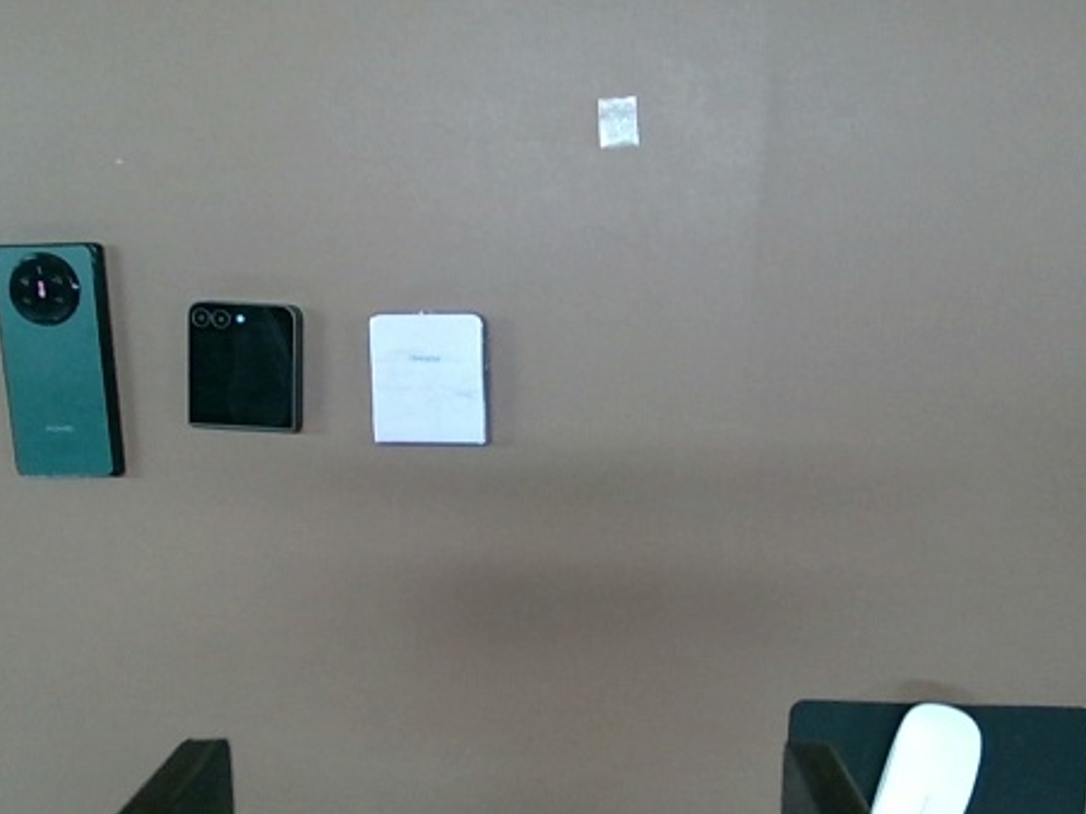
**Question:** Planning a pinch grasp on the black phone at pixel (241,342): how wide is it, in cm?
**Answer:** 7.6 cm, roughly.

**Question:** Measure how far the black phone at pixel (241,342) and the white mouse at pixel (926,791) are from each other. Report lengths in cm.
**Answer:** That's roughly 55.0 cm.

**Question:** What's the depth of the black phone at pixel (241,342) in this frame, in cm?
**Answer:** The camera is 61.2 cm from the black phone at pixel (241,342).

